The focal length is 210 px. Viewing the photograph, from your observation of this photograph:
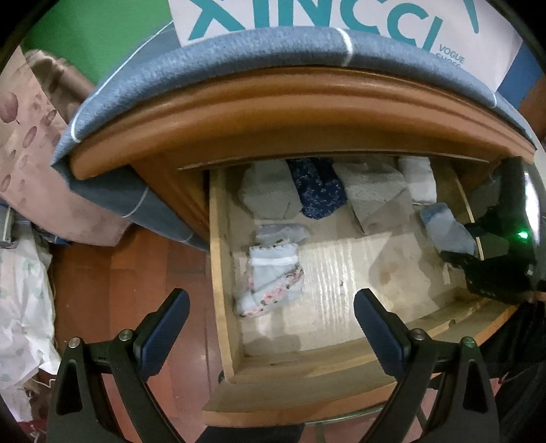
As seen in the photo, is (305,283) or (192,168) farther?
(305,283)

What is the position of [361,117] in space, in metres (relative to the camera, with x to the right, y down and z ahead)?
(0.042, -0.053, 0.081)

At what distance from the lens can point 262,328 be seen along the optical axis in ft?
0.782

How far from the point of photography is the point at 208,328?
18.85 inches

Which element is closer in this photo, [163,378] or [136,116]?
[136,116]

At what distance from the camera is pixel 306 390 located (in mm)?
135

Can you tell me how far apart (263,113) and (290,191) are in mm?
173

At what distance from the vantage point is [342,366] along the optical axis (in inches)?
6.41

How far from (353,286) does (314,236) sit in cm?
8.5

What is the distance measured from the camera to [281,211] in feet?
0.830

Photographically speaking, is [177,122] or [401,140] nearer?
[177,122]

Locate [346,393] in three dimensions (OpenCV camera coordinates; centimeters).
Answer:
(5.6, 12.0, 11.5)

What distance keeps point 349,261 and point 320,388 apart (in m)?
0.171

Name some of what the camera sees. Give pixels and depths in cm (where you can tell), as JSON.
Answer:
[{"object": "blue-grey cloth", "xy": [204, 64], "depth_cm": 5.6}, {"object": "red floor", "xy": [136, 266], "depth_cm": 53.2}, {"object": "pale bag", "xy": [20, 292]}, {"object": "wooden drawer", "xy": [222, 272], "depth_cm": 19.7}]

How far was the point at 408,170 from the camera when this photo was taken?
25.3 centimetres

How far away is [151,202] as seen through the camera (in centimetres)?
17.3

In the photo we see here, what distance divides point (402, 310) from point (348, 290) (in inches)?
3.63

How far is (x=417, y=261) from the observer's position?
260 millimetres
